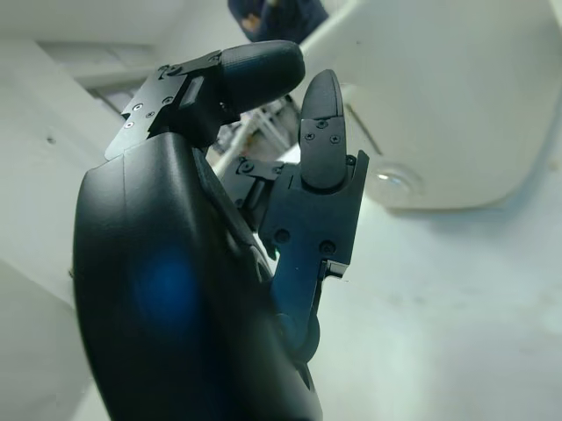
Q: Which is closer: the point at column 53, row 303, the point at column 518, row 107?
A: the point at column 518, row 107
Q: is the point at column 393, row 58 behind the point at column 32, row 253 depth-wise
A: no
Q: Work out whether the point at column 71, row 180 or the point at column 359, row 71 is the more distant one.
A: the point at column 71, row 180
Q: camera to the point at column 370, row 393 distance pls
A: 164 mm
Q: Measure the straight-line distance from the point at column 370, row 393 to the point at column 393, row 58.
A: 203 mm
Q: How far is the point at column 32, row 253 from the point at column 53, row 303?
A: 441 mm
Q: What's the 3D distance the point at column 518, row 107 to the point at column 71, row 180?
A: 3194 mm
